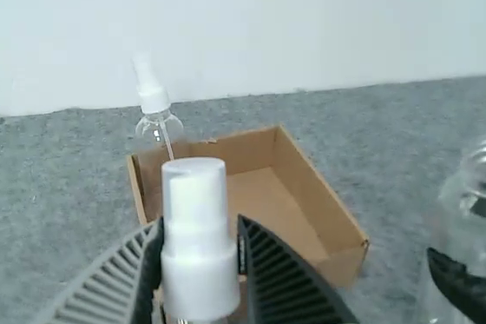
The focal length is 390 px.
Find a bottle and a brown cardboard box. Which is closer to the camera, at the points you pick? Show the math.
Bottle: pixel (199, 252), depth ≈ 11.4 cm
Brown cardboard box: pixel (276, 188), depth ≈ 41.4 cm
Depths: 11.4 < 41.4
Answer: bottle
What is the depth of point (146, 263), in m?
0.105
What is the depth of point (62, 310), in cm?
8.6
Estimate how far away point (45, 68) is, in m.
0.519
